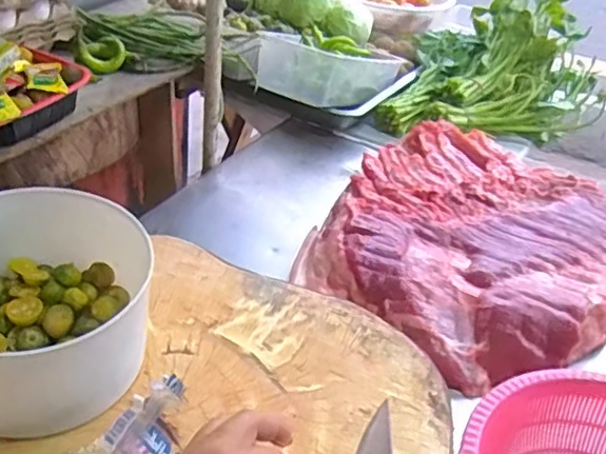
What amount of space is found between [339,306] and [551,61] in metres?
0.709

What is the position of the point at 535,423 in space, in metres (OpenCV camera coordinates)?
(0.198, 0.168, 0.565)

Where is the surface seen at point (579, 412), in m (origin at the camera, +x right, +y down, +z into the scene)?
(0.239, 0.161, 0.578)

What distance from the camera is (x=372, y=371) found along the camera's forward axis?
52.3 centimetres

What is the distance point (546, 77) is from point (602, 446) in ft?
2.221

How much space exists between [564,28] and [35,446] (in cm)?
102.7

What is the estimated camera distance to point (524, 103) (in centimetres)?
104.3

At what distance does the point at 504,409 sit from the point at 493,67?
2.305 feet

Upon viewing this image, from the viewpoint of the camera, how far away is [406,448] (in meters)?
0.470

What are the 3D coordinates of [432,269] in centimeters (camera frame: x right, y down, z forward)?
(13.9, 4.5, 70.0)

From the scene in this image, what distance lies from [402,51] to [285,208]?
19.84 inches

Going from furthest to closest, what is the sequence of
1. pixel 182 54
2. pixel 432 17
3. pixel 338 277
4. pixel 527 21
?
pixel 432 17
pixel 527 21
pixel 182 54
pixel 338 277

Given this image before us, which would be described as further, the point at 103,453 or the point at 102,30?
the point at 102,30

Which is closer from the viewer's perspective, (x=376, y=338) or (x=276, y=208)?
(x=376, y=338)

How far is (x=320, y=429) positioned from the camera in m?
0.472

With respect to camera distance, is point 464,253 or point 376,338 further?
point 464,253

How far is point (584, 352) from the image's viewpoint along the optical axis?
0.684 metres

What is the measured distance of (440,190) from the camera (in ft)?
2.642

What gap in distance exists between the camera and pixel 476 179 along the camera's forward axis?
0.828 metres

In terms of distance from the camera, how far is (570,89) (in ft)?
3.571

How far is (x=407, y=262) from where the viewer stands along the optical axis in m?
0.696

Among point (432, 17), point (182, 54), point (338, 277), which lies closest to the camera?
point (338, 277)

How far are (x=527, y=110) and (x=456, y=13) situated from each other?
45.9 cm
